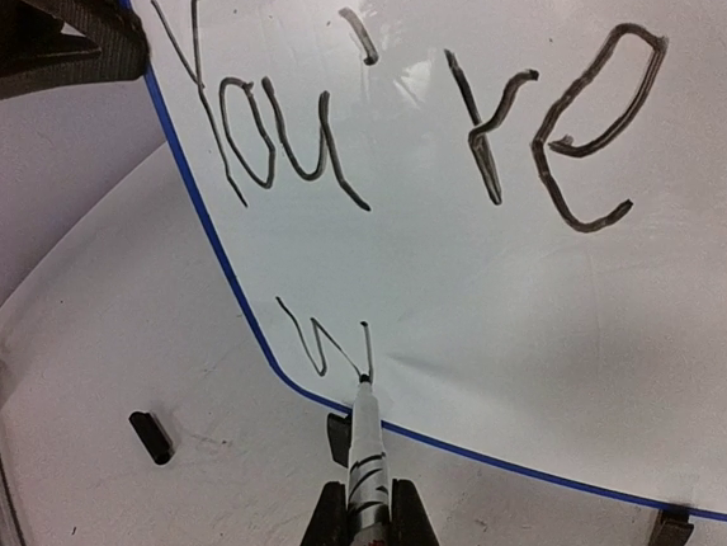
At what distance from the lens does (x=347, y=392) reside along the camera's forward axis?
196mm

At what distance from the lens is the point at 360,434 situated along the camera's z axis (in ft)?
0.40

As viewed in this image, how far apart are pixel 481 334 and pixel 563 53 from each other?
3.31 inches

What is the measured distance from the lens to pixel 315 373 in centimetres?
20.0

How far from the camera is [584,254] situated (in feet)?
0.31

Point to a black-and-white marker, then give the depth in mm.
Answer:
(367, 451), 112 mm

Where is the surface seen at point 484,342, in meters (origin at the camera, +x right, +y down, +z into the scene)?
(0.037, 0.021, 0.130)

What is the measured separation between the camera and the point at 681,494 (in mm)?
129

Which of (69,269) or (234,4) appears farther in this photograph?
(69,269)

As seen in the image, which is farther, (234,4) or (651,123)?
(234,4)

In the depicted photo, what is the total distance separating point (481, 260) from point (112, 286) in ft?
1.21

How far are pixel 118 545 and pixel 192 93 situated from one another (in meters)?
0.26

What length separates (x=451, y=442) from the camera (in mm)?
181

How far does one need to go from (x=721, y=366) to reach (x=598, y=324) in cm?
4.0

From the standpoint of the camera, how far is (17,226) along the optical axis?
1.445 feet

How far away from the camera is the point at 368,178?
11.1 cm

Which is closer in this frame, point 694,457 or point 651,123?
point 651,123

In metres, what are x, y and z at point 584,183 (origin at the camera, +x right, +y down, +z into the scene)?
(0.047, -0.019, 0.083)
